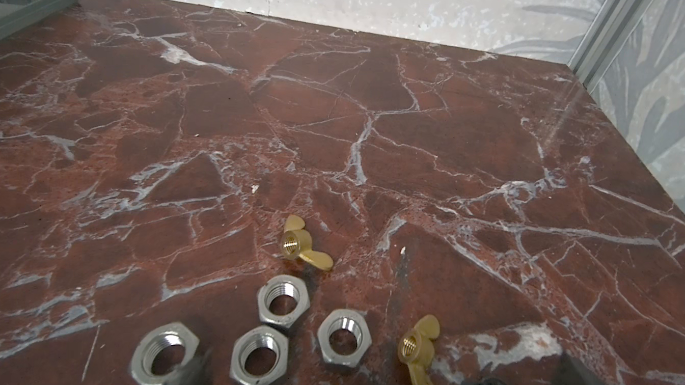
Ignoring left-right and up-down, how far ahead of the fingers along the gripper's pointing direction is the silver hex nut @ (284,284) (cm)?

~7.2 centimeters

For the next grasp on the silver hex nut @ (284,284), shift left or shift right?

Left

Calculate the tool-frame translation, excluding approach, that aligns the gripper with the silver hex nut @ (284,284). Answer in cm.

Left by 4.6 centimeters; down by 3.6 centimeters

